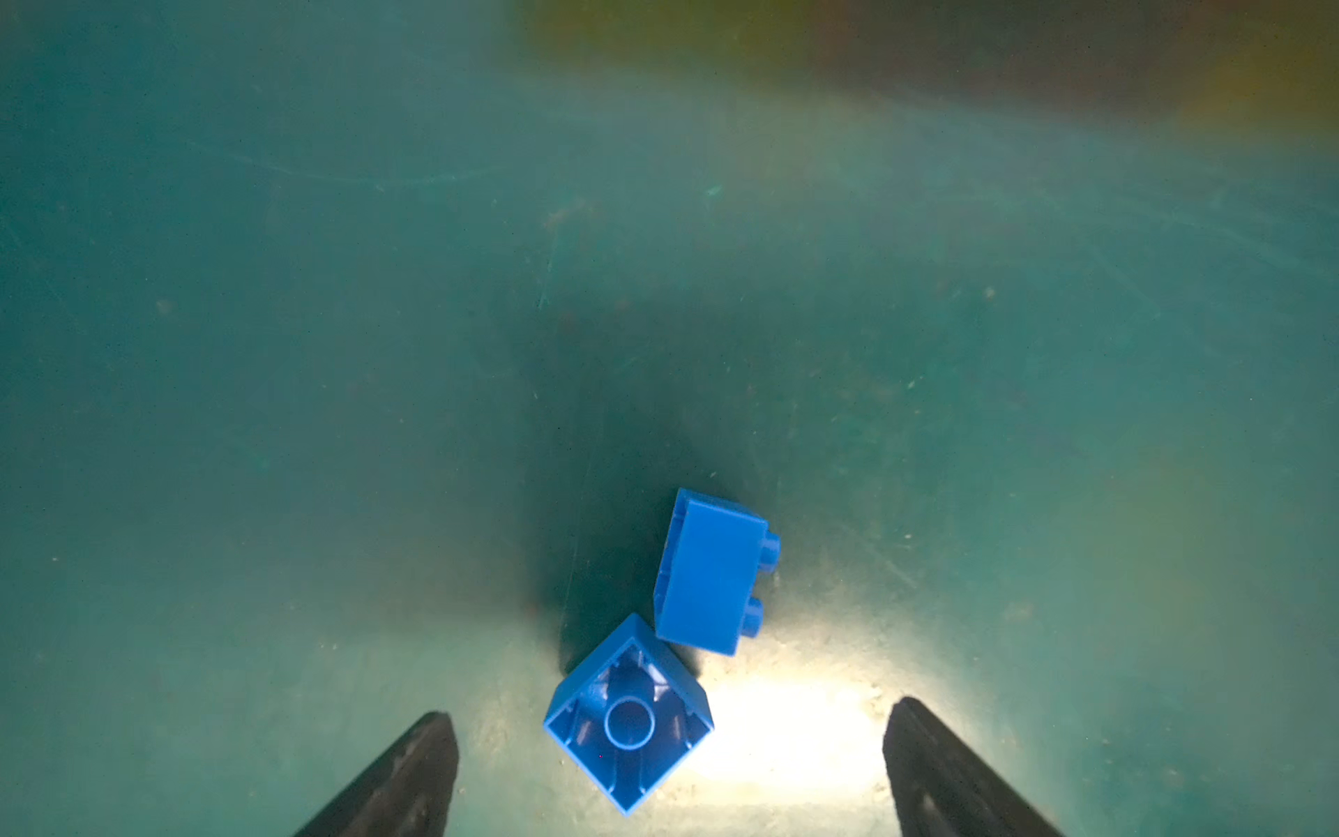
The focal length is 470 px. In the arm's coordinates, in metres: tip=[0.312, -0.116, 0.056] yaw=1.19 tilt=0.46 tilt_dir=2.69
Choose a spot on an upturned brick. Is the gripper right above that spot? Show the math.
Upturned brick: at (629, 717)
Spot straight below the gripper: (653, 657)
Gap right in the picture ≈ -0.006 m
Gap up in the picture ≈ -0.015 m
Picture right, in the arm's axes = (cos(yaw), sin(yaw)) = (cos(1.19), sin(1.19)) = (0.372, 0.928)
Picture up, in the arm's axes = (-sin(yaw), cos(yaw)) = (-0.928, 0.372)
Move = gap right * picture right + gap up * picture up = -0.006 * (0.372, 0.928) + (-0.015) * (-0.928, 0.372) = (0.012, -0.011) m
New position = tip + move = (0.312, -0.116) + (0.012, -0.011) = (0.324, -0.127) m
Length of the move = sqrt(0.012^2 + (-0.011)^2) = 0.016 m
Lined up (within 0.02 m)? 0.016 < 0.02, so yes
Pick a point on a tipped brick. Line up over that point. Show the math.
Tipped brick: at (706, 573)
Spot straight below the gripper: (653, 657)
Gap right in the picture ≈ 0.012 m
Gap up in the picture ≈ 0.023 m
Picture right, in the arm's axes = (cos(yaw), sin(yaw)) = (cos(1.19), sin(1.19)) = (0.372, 0.928)
Picture up, in the arm's axes = (-sin(yaw), cos(yaw)) = (-0.928, 0.372)
Move = gap right * picture right + gap up * picture up = 0.012 * (0.372, 0.928) + 0.023 * (-0.928, 0.372) = (-0.017, 0.020) m
New position = tip + move = (0.312, -0.116) + (-0.017, 0.020) = (0.295, -0.096) m
Length of the move = sqrt((-0.017)^2 + 0.020^2) = 0.026 m
Lined up to begin with (within 0.02 m)? 0.026 >= 0.02, so no
